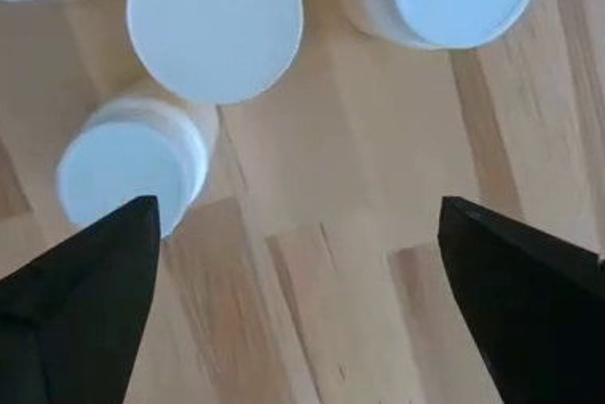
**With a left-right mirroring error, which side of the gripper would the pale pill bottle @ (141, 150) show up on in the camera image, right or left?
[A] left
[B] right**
B

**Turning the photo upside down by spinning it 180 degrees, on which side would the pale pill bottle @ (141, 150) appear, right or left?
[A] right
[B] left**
A

